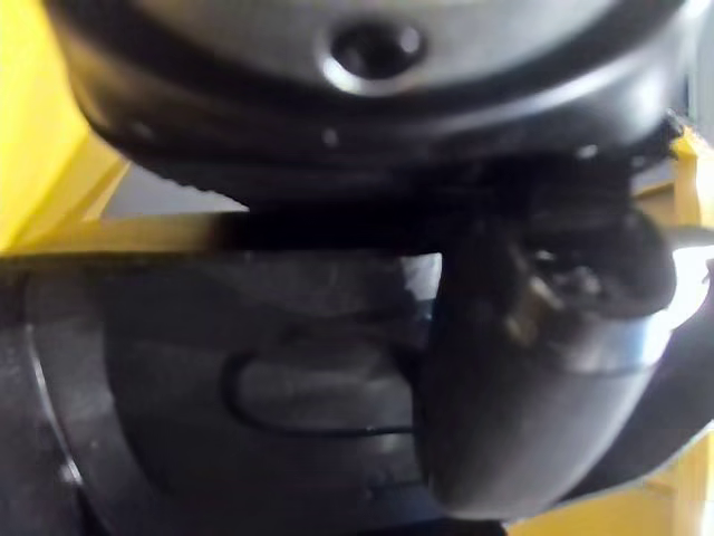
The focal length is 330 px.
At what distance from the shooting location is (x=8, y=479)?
6.4cm

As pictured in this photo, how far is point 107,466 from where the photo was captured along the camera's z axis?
80 mm

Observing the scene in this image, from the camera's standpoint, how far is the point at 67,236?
7.1 centimetres

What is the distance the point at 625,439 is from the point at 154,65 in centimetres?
16.6

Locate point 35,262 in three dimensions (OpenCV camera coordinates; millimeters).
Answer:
(-69, -5, 67)

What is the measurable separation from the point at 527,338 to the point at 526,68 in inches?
1.37

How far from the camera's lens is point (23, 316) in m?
0.07

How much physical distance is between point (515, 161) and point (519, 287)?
0.02 meters

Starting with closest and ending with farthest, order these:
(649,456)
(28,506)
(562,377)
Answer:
(562,377), (28,506), (649,456)

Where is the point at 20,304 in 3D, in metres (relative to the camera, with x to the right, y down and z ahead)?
(-0.075, 0.004, 0.070)

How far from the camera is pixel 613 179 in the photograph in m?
0.04

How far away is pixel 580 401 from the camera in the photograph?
4.3cm

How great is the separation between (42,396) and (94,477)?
0.90 inches

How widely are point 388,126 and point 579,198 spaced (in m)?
0.03

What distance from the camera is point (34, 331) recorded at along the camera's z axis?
72 mm

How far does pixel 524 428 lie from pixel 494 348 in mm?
13

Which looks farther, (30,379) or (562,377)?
(30,379)

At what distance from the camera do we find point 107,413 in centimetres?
7.9

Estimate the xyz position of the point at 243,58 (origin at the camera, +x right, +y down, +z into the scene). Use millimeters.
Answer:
(-15, -27, 39)

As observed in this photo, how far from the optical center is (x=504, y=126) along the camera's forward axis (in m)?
0.05

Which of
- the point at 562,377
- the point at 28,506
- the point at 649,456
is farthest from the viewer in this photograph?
the point at 649,456

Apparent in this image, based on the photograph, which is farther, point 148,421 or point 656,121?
point 148,421

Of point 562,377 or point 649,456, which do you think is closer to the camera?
point 562,377
